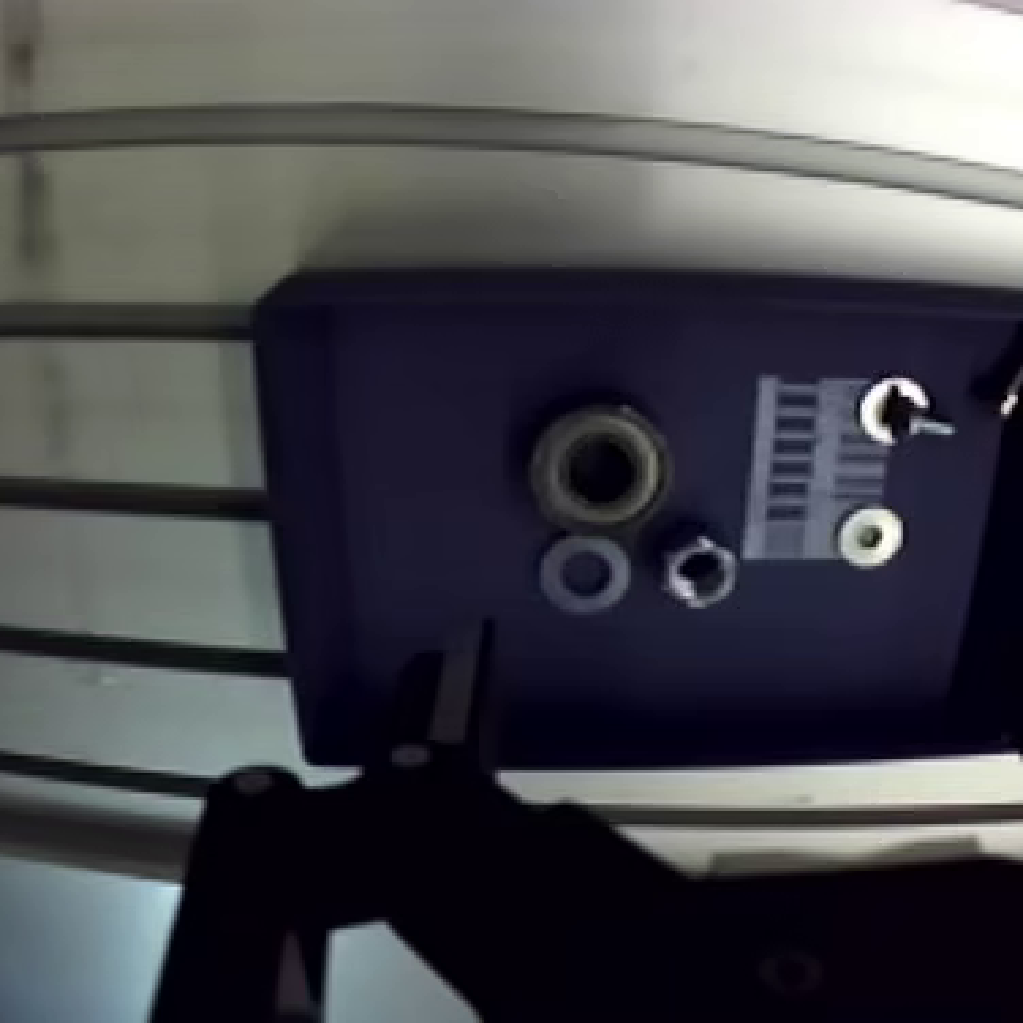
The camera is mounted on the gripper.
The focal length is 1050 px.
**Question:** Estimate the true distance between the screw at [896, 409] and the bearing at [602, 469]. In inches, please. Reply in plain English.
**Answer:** Somewhere around 3.0 in.

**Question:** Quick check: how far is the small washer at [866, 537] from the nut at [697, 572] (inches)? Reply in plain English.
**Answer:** Estimated: 1.9 in.

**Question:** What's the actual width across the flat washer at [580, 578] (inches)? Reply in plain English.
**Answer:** The flat washer at [580, 578]: about 0.9 in.

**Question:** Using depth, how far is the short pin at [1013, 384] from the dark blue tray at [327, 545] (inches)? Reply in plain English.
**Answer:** The distance is about 7.0 in.

